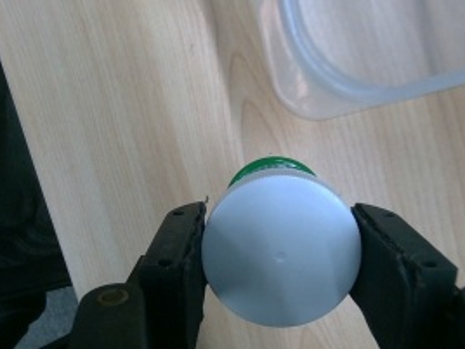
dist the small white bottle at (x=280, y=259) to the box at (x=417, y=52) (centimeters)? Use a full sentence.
The 3D distance between the small white bottle at (x=280, y=259) and the box at (x=417, y=52) comes to 19.8 centimeters.
